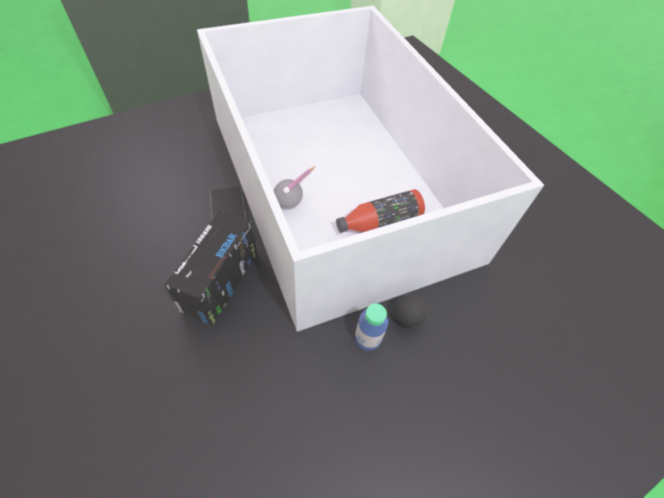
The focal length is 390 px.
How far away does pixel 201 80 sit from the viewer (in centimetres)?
185.7

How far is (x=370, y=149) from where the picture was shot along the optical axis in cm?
94.7

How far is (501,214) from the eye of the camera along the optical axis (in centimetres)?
62.2

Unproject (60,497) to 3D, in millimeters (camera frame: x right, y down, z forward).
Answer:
(-361, 330, 523)

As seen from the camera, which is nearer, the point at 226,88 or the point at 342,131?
the point at 226,88

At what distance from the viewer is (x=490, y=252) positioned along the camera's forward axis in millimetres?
734

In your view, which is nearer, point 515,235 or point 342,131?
point 515,235

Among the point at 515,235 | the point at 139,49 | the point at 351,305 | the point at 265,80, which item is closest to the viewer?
the point at 351,305

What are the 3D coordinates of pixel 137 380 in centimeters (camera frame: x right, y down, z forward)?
(-30.3, 20.5, 61.4)

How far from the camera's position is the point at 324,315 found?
2.185 feet

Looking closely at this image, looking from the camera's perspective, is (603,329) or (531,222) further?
(531,222)

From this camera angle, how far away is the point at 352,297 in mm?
652

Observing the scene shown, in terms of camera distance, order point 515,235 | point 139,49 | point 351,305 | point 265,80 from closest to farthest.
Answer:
point 351,305 < point 515,235 < point 265,80 < point 139,49

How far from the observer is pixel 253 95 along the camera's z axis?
954 mm

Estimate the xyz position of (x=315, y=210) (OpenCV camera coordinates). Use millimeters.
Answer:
(-34, -81, 828)

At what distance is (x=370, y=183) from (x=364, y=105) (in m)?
0.286

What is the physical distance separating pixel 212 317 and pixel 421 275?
36.4 cm

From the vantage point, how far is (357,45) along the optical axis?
3.137ft

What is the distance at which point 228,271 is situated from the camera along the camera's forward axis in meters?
0.660

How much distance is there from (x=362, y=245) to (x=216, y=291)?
0.866 ft

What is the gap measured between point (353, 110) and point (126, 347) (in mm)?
760

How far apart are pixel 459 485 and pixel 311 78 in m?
0.898

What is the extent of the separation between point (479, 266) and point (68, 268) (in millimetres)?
772
